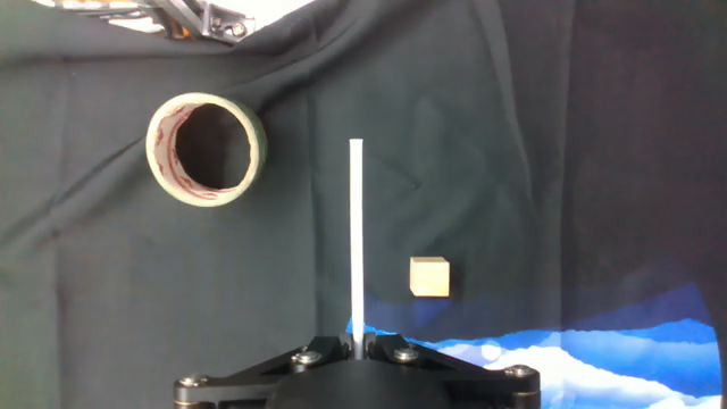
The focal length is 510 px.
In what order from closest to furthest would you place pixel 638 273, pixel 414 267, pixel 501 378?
pixel 501 378, pixel 414 267, pixel 638 273

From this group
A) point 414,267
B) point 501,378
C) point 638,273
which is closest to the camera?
point 501,378

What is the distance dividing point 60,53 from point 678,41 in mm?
548

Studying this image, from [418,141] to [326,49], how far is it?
0.114 metres

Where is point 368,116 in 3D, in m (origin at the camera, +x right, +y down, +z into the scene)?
(0.002, -0.075, 0.461)

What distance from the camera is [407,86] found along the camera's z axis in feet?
1.513

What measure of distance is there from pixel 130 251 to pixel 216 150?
0.385ft

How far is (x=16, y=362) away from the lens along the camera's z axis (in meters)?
0.454

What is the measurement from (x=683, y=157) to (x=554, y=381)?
237 mm

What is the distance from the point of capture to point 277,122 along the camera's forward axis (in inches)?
18.00

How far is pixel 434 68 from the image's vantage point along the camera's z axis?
46.2cm

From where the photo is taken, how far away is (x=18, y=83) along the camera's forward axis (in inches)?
17.54

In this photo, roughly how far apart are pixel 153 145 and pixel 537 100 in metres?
0.329

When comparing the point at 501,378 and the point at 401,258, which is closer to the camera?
the point at 501,378

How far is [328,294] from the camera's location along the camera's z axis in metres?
0.463

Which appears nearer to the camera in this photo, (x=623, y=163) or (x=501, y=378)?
(x=501, y=378)

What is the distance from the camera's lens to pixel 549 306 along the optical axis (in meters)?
0.472

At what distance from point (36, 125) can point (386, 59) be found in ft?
1.021

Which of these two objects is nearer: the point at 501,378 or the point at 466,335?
the point at 501,378

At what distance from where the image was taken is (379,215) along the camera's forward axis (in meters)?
0.464

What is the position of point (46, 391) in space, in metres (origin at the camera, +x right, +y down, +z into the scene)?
(-0.284, 0.170, 0.456)

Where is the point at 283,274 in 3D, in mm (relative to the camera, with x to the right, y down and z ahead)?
(-75, 67, 462)

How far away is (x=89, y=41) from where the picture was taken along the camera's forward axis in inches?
17.18
